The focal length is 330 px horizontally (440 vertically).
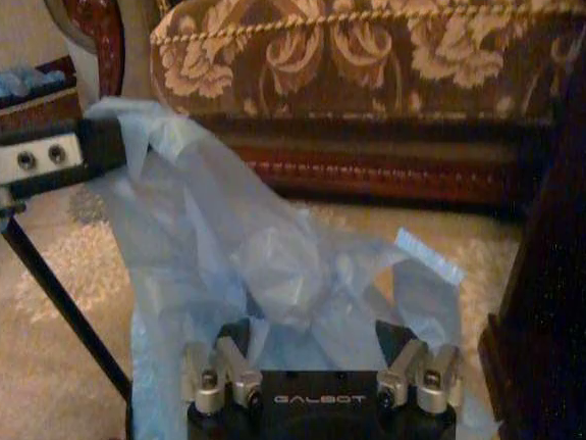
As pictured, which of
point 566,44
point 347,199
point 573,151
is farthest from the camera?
point 347,199

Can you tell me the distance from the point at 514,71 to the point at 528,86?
0.127 ft

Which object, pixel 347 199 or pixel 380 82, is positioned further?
pixel 347 199

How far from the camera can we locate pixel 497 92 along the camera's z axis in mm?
711

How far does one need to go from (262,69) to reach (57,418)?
68.3cm

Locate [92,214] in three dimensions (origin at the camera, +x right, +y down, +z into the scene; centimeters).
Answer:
(-65.0, -1.2, 106.4)

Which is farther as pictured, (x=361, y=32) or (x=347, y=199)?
(x=347, y=199)

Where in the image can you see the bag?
(258,258)

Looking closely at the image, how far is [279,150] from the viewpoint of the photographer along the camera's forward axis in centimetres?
96.4

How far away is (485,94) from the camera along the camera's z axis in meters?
0.715

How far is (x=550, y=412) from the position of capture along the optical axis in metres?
0.508

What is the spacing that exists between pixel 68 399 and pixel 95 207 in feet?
1.910

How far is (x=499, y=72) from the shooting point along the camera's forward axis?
70.2 centimetres

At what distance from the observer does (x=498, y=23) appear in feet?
2.241

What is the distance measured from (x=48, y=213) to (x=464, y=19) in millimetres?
1259

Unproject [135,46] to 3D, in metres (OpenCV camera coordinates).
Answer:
(-0.430, -0.354, 0.898)

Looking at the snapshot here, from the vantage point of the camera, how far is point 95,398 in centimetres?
63.2

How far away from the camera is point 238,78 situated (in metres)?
0.810
